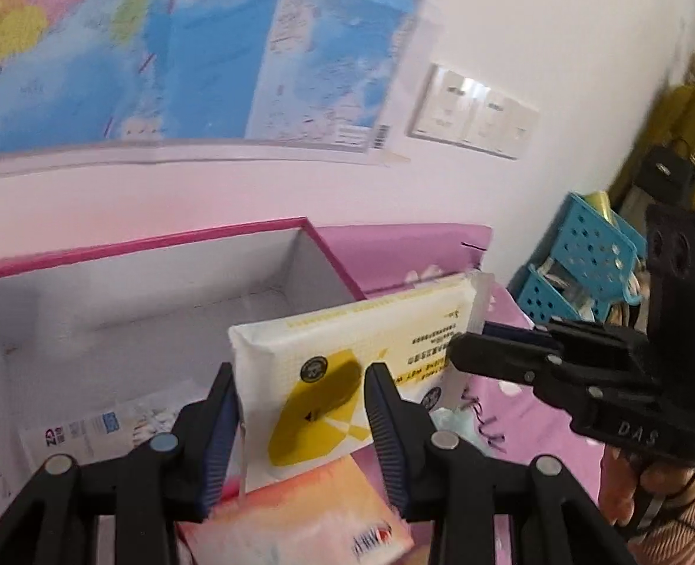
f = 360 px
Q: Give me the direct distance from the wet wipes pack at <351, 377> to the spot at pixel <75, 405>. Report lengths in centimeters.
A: Just about 22.0 cm.
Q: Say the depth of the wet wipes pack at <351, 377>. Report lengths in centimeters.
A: I'd say 13.0 cm.
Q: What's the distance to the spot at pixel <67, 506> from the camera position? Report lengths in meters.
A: The depth is 0.044 m.
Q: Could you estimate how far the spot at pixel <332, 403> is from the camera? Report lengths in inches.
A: Looks like 5.1 in.
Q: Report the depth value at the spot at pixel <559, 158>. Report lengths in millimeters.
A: Looks like 570 mm.
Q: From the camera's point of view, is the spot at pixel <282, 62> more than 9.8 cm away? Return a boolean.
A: true
